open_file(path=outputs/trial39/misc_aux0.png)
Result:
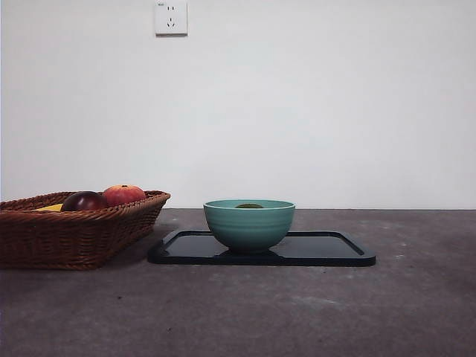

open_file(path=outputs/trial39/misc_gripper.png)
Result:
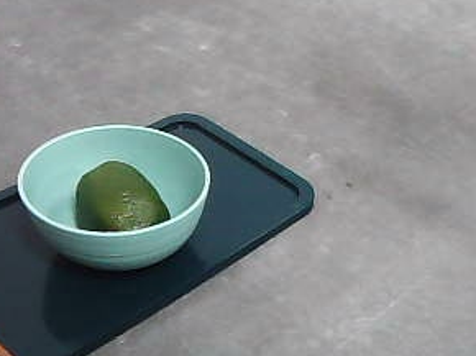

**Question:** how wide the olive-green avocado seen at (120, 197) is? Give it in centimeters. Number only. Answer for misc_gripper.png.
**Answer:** 5.4

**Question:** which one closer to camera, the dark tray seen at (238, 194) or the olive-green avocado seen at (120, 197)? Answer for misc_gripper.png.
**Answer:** olive-green avocado

